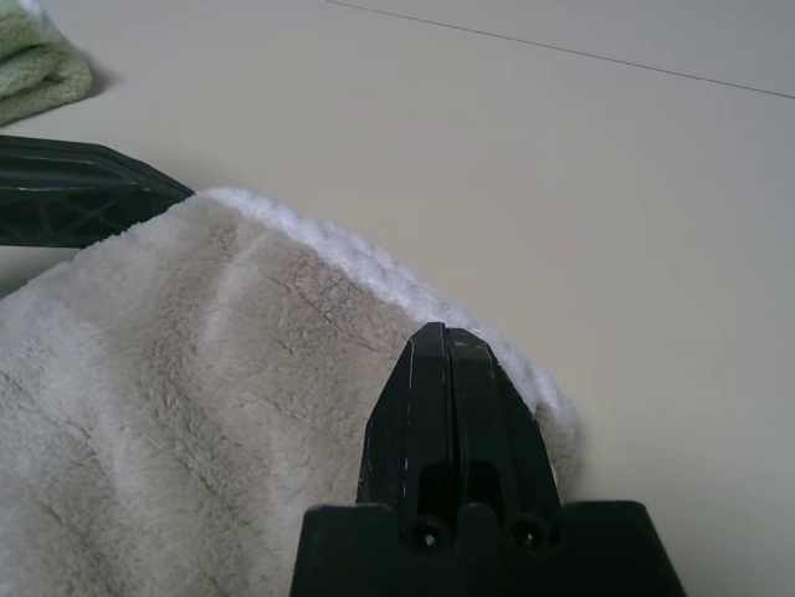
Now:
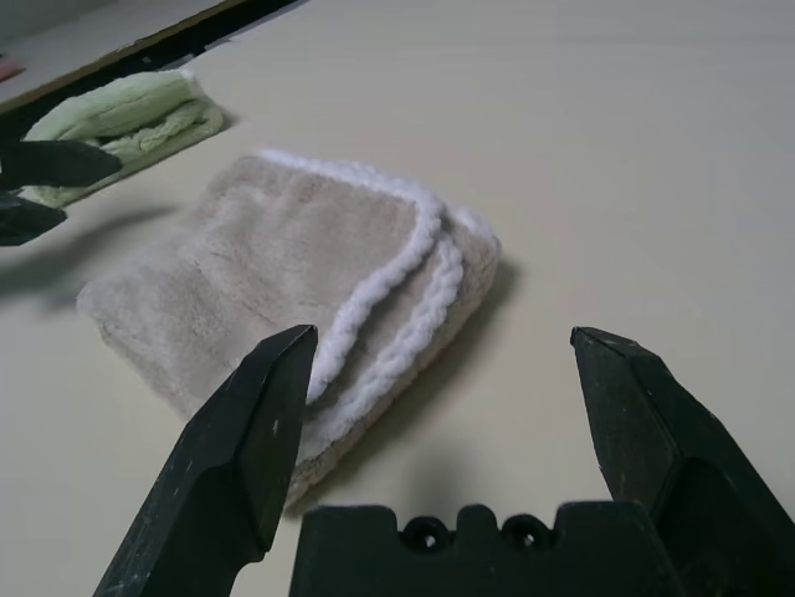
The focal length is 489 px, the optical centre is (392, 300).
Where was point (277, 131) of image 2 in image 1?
[178, 115]
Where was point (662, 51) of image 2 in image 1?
[669, 91]
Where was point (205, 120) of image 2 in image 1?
[64, 77]
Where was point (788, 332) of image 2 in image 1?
out of view
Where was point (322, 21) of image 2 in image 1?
out of view
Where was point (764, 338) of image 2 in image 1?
out of view
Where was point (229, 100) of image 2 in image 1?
[93, 47]
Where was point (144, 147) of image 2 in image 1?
out of view
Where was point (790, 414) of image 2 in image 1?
out of view
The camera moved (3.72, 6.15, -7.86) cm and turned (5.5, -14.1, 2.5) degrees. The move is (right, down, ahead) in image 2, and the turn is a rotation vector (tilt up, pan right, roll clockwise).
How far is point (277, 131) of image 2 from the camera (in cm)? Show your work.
Same point in image 1: (178, 115)
Lens distortion: small
Corrected for the turn = (178, 115) rotated by (-5.5, 14.1, -2.5) degrees = (308, 184)
Parallax in y = 184 − 131 = 53 px
Pixels from centre = 184 − 300 = -116 px
Depth = (focal length × move down − pixels from centre × move ahead) / parallax = (489 × 6.15 − (-116) × (-7.86)) / 53 = (3007.35 − 911.76) / 53 = 2095.59 / 53 = 39.5 cm
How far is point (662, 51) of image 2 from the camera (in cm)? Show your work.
Same point in image 1: (669, 91)
Lens distortion: small
Corrected for the turn = (669, 91) rotated by (-5.5, 14.1, -2.5) degrees = (830, 94)
Parallax in x = 830 − 662 = 168 px
Pixels from centre = 830 − 392 = 438 px
Depth = (focal length × move right − pixels from centre × move ahead) / parallax = (489 × 3.72 − 438 × (-7.86)) / 168 = (1819.08 − (-3442.68)) / 168 = 5261.76 / 168 = 31.3 cm
